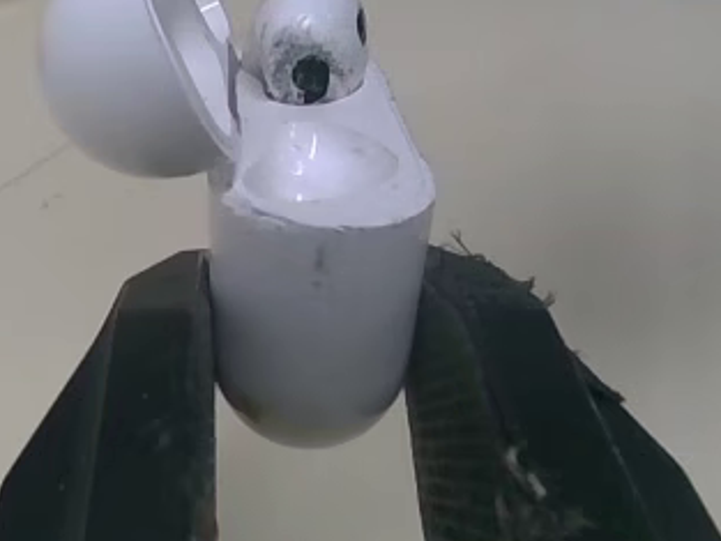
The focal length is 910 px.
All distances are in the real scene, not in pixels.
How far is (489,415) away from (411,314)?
0.67 inches

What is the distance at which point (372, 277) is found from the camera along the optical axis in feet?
0.255

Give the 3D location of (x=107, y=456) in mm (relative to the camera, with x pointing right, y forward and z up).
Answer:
(-18, 64, -13)

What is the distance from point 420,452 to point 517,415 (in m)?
0.017

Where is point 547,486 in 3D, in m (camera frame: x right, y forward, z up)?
(0.012, 0.065, -0.015)

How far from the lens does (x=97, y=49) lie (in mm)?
72

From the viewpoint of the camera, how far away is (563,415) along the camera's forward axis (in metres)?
0.070

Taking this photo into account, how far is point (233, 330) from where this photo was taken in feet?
0.271

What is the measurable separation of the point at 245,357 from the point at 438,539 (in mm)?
23

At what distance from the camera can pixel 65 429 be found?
0.067m

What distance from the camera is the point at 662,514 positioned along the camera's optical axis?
6.7 centimetres

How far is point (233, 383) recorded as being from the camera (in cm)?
8.6

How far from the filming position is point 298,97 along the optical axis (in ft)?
0.267

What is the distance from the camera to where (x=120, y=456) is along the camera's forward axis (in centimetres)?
6.4

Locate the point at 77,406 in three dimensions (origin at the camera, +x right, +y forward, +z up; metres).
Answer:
(-0.022, 0.068, -0.010)
